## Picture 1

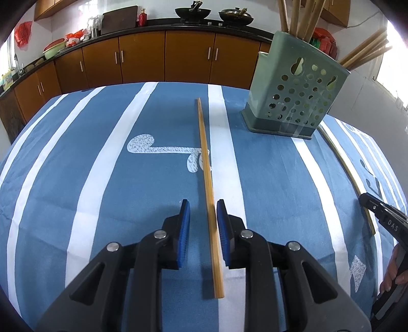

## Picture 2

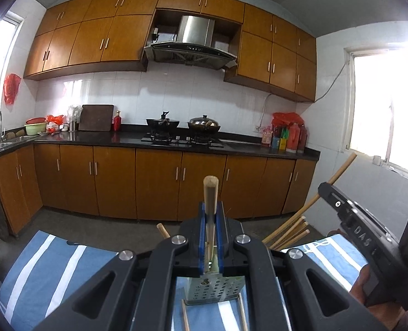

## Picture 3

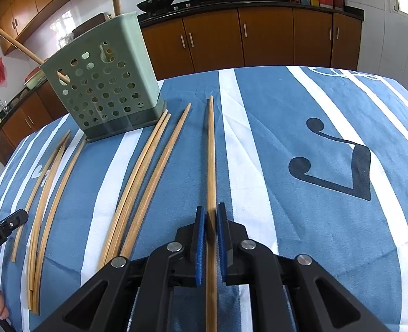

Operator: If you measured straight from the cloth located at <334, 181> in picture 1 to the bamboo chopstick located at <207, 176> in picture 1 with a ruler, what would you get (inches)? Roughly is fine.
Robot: about 8 inches
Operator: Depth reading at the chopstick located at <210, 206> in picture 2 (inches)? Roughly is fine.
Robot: about 4 inches
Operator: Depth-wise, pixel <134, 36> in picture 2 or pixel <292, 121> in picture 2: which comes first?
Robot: pixel <134, 36> in picture 2
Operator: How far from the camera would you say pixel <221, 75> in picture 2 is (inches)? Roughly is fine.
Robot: about 70 inches
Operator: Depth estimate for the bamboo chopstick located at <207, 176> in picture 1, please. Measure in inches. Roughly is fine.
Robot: about 6 inches
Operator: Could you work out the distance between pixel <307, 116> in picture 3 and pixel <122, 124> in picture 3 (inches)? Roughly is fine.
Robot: about 9 inches
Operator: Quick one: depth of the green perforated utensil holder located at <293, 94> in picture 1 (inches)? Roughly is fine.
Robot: about 6 inches
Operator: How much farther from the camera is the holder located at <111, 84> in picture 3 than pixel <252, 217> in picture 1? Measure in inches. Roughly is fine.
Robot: 2 inches
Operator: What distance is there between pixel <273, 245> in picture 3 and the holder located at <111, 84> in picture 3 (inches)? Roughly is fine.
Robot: about 9 inches
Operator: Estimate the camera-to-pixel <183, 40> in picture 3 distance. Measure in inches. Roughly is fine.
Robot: about 41 inches
